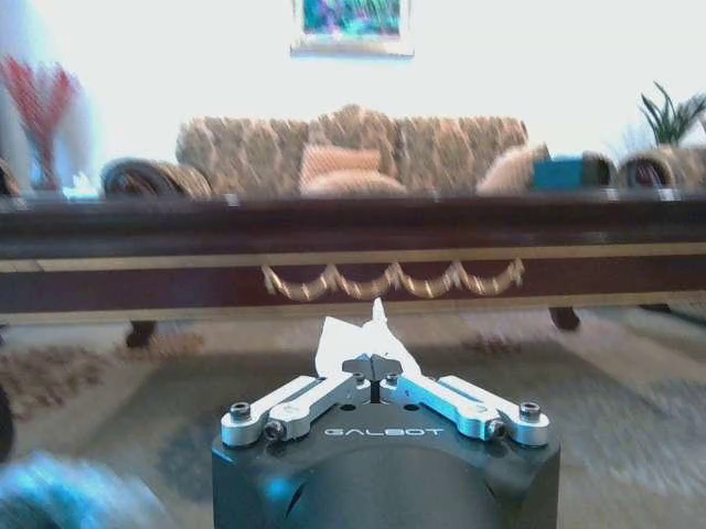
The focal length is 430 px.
point 191,354 depth from viewpoint ... 142 cm
more remote of point 137,475 and point 373,101 ... Point 373,101
sensor-to-point 365,38 distance ... 270 cm
nearer of point 130,160 and point 416,154 ... Point 130,160
point 352,38 → point 373,101 length ... 41 cm
range to point 352,38 ... 270 cm
straight-line distance point 137,475 to point 365,38 ... 269 cm
